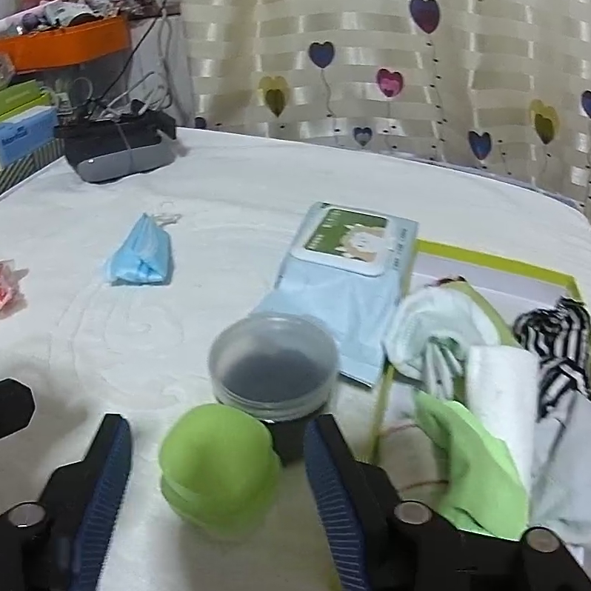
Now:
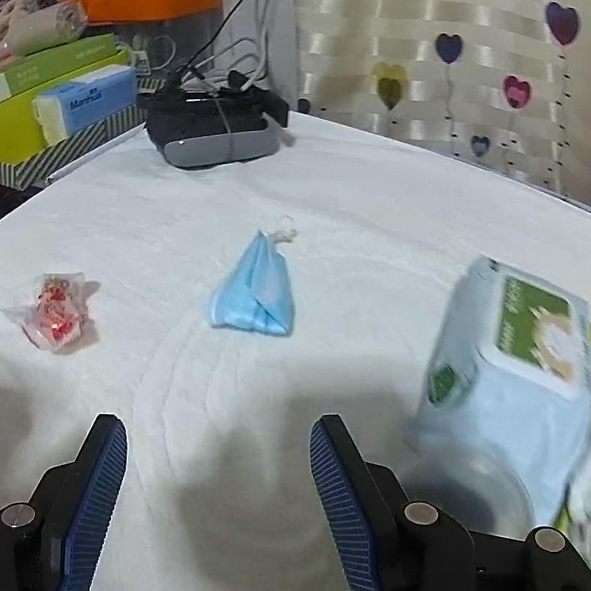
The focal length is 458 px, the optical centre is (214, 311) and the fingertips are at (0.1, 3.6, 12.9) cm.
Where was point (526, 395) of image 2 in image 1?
[330, 276]
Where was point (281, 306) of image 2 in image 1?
[159, 260]
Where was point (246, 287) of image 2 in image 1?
[131, 251]
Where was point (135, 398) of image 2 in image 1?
[52, 338]
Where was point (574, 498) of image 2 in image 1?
[391, 351]
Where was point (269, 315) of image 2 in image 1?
[151, 269]
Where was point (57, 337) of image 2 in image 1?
out of view
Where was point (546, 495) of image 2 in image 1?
[366, 353]
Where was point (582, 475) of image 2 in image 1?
[392, 329]
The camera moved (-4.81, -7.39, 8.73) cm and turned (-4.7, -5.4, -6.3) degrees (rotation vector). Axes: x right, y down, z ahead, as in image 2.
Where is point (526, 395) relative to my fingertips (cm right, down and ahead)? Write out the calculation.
In image 1: (330, 276)
Lens distortion: too large to triangulate
Depth by eye ≈ 17.7 cm
Right of the camera ≈ 14.8 cm
Down from the camera ≈ 4.0 cm
From the fingertips = (right, down, depth) − fingertips = (14.8, 4.0, 17.7) − (0.1, 3.6, 12.9) = (14.7, 0.4, 4.8) cm
Is that point where the fingertips would close? no
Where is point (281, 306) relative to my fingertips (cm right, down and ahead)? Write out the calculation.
In image 1: (159, 260)
Lens distortion: small
Without the rotation = (159, 260) rotated by (4.7, 5.4, 6.3) degrees = (210, 219)
Shift in y = 219 − 306 = -87 px
Pixels from centre = 219 − 311 = -92 px
Depth = (focal length × move down − pixels from centre × move ahead) ÷ shift = (458 × (-7.39) − (-92) × 8.73) ÷ (-87) = (-3384.62 − (-803.16)) ÷ (-87) = -2581.46 ÷ (-87) = 29.7 cm
Right of the camera = (x − centre x) × depth ÷ focal length = (281 − 214) × 29.7 ÷ 458 = 4.3 cm
Down from the camera = (y − centre y) × depth ÷ focal length = (306 − 311) × 29.7 ÷ 458 = -0.3 cm
From the fingertips = (right, down, depth) − fingertips = (4.3, -0.3, 29.7) − (0.1, 3.6, 12.9) = (4.2, -3.9, 16.8) cm
Is that point where the fingertips would close? no
